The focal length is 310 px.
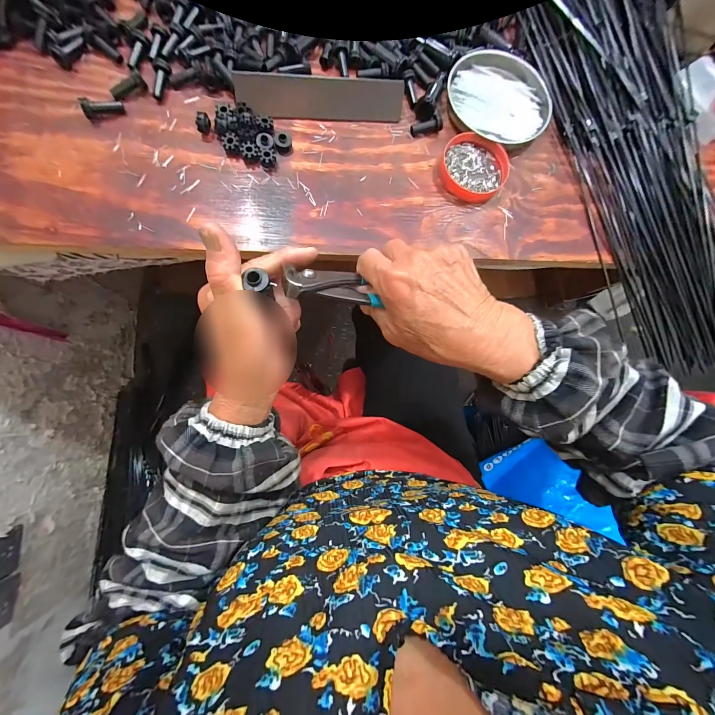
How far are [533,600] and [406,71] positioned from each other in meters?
0.52

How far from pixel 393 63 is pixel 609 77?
28.4 cm

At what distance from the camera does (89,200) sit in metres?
0.31

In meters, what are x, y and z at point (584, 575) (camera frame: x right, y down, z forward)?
(0.131, 0.125, 0.176)

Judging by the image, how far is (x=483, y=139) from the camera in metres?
0.37

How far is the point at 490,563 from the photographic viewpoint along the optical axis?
0.601 feet

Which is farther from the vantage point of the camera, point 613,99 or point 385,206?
point 613,99

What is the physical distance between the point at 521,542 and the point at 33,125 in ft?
1.94

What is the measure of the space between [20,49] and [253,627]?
0.60 meters

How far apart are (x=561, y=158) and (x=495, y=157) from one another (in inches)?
3.92

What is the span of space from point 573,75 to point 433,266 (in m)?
0.43

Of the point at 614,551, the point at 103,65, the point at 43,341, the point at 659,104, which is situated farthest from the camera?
the point at 43,341

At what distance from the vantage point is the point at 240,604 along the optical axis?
0.586 feet

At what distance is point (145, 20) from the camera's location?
35.2cm

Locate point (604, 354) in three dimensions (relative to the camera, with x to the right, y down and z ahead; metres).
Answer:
(0.166, -0.002, 0.205)

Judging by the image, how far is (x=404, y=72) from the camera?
1.214ft

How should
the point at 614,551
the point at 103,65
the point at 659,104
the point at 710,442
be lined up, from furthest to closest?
the point at 659,104, the point at 103,65, the point at 710,442, the point at 614,551

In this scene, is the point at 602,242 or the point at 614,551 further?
the point at 602,242

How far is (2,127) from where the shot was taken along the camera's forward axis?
1.041 feet

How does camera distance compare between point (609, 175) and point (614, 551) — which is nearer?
point (614, 551)

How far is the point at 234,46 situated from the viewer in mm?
353

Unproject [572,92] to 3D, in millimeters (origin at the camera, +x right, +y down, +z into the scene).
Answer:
(280, -346, 399)

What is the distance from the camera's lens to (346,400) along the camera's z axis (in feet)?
1.88
